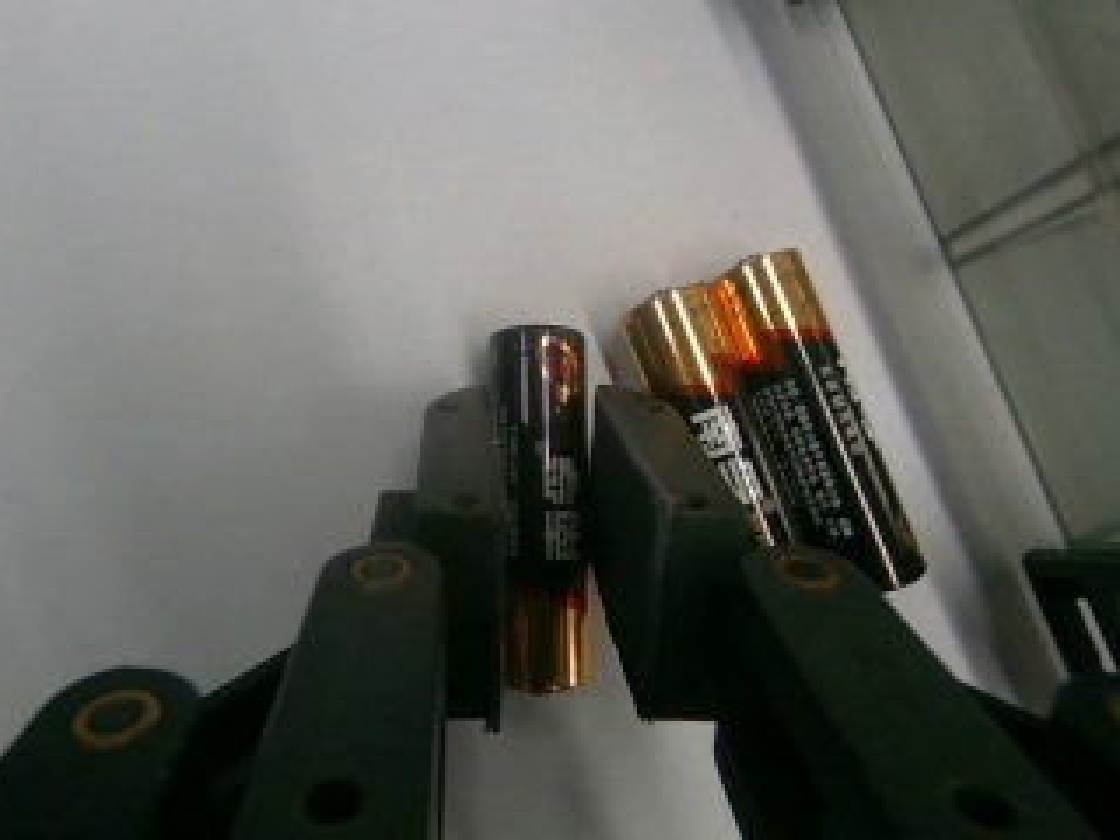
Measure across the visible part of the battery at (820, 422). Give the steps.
True size ≈ 1.4 cm
Opposite edges: (768, 444), (863, 406)
Size in pixels = √((863 - 768)² + (444 - 406)²) = 102 px
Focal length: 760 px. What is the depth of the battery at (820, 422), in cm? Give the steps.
Depth = focal length × true size / size in pixels = 760 × 1.4 / 102 = 10.4 cm
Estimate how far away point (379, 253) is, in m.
0.12
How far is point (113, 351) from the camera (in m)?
0.12
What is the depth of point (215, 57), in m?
0.12
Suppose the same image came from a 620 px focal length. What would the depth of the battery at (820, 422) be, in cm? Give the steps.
Depth = focal length × true size / size in pixels = 620 × 1.4 / 102 = 8.5 cm
